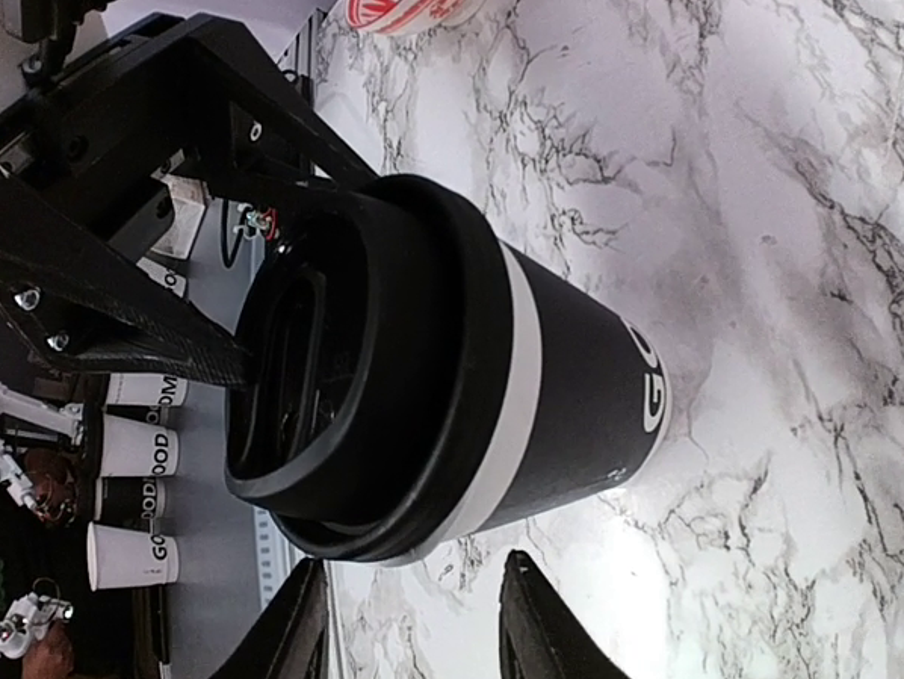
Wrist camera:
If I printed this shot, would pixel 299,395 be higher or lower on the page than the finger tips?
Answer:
Higher.
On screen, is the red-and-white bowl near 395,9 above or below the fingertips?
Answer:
Above.
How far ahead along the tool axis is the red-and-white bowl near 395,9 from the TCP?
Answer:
Approx. 24.4 cm.
